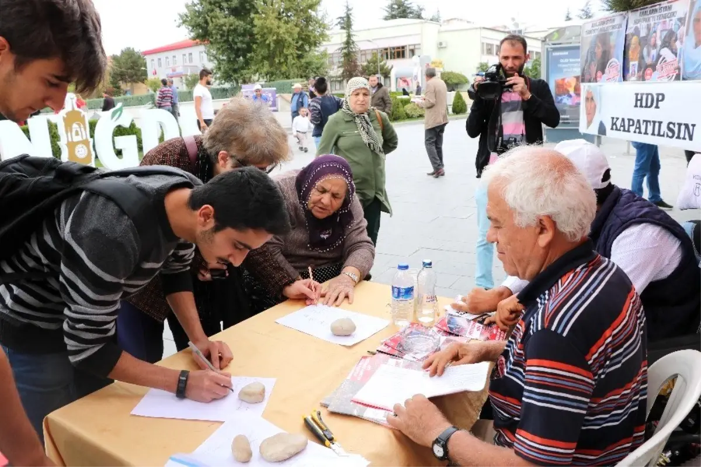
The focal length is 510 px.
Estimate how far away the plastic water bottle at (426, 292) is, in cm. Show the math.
Edges: (427, 259), (425, 325)
Actual size: about 27.0 cm
Size in pixels = sqrt((427 - 425)^2 + (325 - 259)^2) = 66 px
Depth = focal length * actual size / size in pixels = 510 * 27.0 / 66 = 208.6 cm
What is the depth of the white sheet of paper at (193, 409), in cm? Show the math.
Edges: (130, 412), (271, 391)
Actual size: about 39.4 cm
Size in pixels = sqrt((271 - 130)^2 + (412 - 391)^2) = 143 px
Depth = focal length * actual size / size in pixels = 510 * 39.4 / 143 = 140.5 cm
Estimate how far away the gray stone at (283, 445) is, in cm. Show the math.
Edges: (261, 456), (306, 437)
Actual size: about 11.6 cm
Size in pixels = sqrt((306 - 261)^2 + (456 - 437)^2) = 49 px
Depth = focal length * actual size / size in pixels = 510 * 11.6 / 49 = 120.7 cm
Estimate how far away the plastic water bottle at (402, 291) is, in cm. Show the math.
Edges: (403, 263), (401, 327)
Actual size: about 25.5 cm
Size in pixels = sqrt((403 - 401)^2 + (327 - 263)^2) = 64 px
Depth = focal length * actual size / size in pixels = 510 * 25.5 / 64 = 203.2 cm
